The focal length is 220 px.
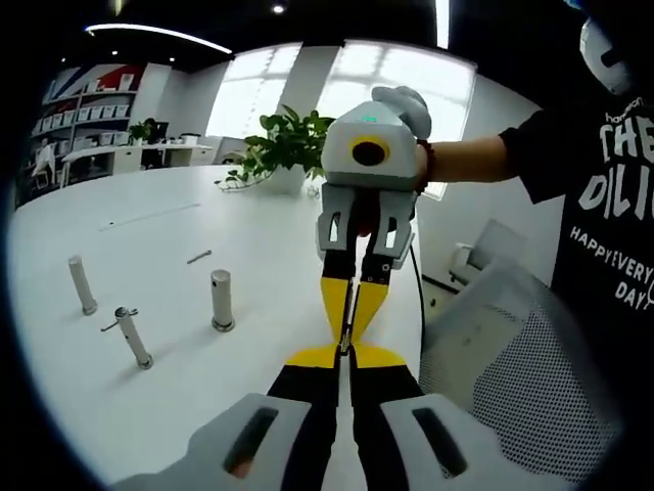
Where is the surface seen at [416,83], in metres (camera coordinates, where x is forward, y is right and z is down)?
(1.867, 0.885, -1.934)

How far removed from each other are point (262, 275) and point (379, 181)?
0.731 ft

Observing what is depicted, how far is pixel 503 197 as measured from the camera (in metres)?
1.834

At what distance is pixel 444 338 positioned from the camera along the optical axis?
264 mm

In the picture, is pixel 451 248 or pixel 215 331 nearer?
pixel 215 331

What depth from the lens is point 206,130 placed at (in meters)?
3.183

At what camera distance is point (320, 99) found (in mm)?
2274

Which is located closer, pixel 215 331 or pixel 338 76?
pixel 215 331

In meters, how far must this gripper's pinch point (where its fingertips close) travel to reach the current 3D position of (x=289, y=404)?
0.064

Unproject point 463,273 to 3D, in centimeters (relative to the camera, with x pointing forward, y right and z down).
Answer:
(154.0, 98.9, 19.7)

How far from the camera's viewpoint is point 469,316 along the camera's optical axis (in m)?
0.251

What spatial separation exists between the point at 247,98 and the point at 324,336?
3.934m

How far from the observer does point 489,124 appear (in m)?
1.693

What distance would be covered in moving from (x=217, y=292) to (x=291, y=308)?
109 millimetres

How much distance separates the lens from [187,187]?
569mm

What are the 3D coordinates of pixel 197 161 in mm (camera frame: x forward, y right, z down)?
(2472, -2089, -1286)

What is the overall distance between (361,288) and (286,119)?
803 millimetres

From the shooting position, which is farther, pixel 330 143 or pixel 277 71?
pixel 277 71

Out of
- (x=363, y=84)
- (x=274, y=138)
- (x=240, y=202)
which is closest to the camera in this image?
(x=240, y=202)

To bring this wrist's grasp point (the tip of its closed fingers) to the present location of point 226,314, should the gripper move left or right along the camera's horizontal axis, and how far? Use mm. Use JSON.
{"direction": "left", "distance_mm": 118}

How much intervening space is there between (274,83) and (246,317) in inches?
142.53

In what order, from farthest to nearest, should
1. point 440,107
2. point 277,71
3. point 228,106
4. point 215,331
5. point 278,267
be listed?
point 228,106
point 277,71
point 440,107
point 278,267
point 215,331

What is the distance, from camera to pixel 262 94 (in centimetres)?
263.6

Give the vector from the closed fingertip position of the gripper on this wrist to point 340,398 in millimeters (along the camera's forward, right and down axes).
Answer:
(48, -3, 77)

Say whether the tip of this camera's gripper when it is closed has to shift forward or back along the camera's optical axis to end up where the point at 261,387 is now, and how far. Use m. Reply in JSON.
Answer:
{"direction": "forward", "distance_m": 0.036}

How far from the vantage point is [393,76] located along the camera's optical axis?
1923 mm

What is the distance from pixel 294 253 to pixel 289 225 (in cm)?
14.6
